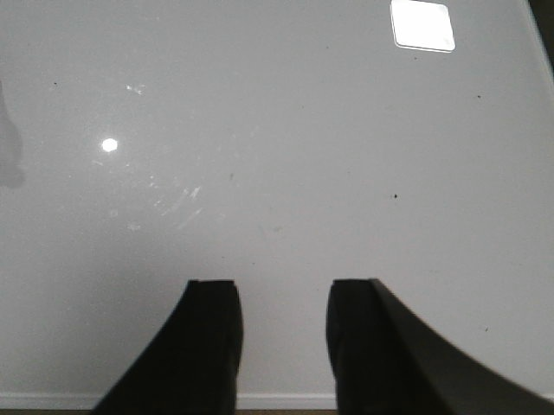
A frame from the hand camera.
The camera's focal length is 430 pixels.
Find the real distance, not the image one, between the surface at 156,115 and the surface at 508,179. about 34.1 cm
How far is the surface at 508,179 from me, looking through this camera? about 41.6 cm
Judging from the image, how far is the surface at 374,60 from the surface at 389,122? about 8.0 cm
